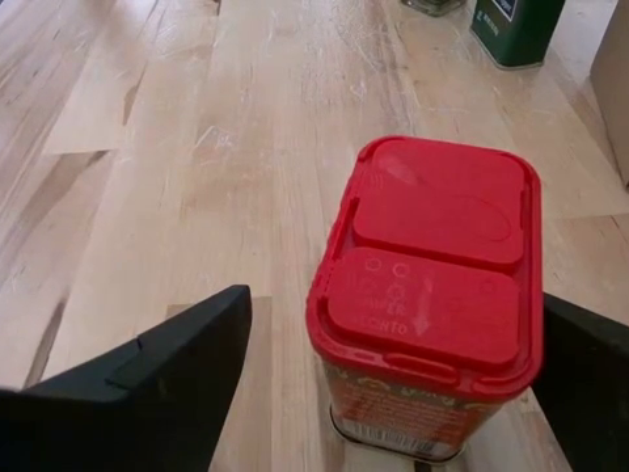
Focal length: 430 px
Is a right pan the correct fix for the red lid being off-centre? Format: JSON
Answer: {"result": "yes"}
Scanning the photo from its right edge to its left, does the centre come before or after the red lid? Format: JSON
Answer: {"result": "after"}
